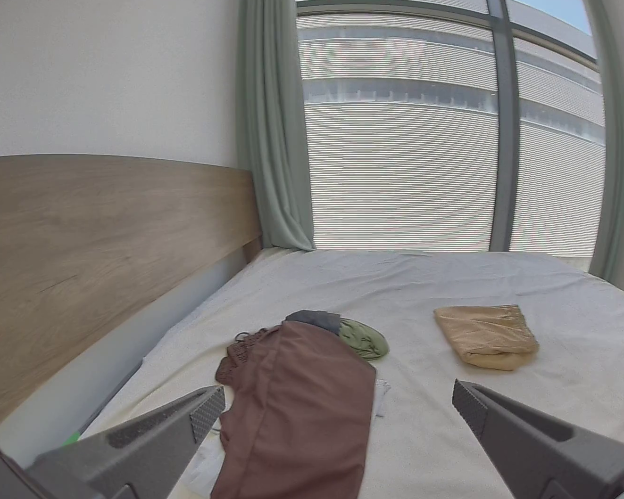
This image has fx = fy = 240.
Point (x=120, y=183) lies at roughly 0.518 metres from the camera.
Along the optical axis, point (x=296, y=61) lies beyond point (x=369, y=443) by 0.900 metres.
A string stretched from point (x=207, y=375) to point (x=295, y=340) would measure 0.203 metres.
Of the pair point (x=139, y=284) and point (x=207, y=375), the one farther out is point (x=139, y=284).
